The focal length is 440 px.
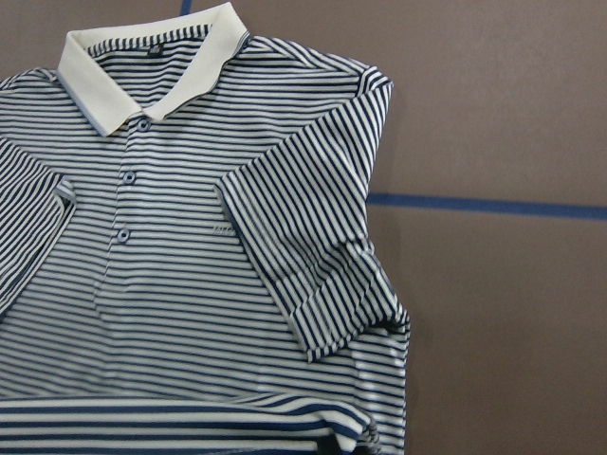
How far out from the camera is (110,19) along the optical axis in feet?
1.42

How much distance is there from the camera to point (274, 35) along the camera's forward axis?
0.39 meters

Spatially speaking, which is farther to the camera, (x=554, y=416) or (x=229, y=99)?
(x=229, y=99)

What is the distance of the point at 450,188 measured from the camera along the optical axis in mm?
334

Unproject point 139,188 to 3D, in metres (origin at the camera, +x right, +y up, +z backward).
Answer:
(-0.140, 0.032, -0.373)

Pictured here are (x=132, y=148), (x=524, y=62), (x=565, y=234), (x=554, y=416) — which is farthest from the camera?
(x=132, y=148)

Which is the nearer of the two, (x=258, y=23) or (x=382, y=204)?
(x=382, y=204)

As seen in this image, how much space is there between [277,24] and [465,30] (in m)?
0.16

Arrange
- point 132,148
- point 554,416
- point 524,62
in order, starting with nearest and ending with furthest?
point 554,416 → point 524,62 → point 132,148

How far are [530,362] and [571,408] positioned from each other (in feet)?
0.12

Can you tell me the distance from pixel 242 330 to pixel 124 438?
121mm

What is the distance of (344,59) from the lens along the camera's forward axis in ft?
1.21

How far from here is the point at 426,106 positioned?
0.35 m

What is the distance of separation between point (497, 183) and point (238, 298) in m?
0.21

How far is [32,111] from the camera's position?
416mm

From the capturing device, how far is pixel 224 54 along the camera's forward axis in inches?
15.43

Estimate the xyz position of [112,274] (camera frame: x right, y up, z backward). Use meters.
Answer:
(-0.159, -0.040, -0.362)

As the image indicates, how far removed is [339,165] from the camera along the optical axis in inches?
13.24

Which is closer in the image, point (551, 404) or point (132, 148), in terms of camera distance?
point (551, 404)

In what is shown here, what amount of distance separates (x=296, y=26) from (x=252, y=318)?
0.26 metres

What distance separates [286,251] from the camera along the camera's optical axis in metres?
0.34

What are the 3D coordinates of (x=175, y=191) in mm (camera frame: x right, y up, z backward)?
(-109, 30, -371)

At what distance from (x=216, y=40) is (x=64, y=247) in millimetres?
227
